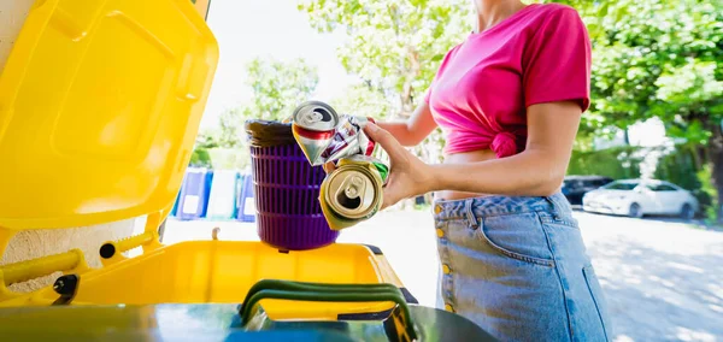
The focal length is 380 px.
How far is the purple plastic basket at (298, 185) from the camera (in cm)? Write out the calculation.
Endpoints: (283, 123), (300, 250)
True size ≈ 28.5 cm
Size in the image = sqrt((300 - 283)^2 + (250 - 123)^2) = 128 px
Depth = focal length * true size / size in the image = 380 * 28.5 / 128 = 84.6 cm
